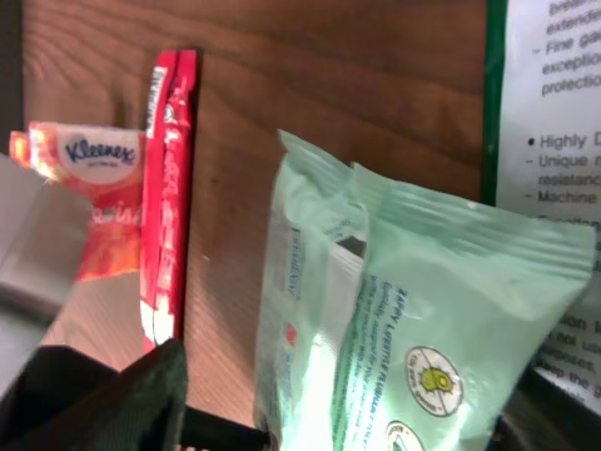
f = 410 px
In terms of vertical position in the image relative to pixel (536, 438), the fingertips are further up.
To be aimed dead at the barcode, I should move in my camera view up.
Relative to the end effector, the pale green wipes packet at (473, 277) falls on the right.
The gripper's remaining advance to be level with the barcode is 0.12 m.
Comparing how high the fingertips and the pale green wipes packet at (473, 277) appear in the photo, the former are lower.
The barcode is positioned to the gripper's left.
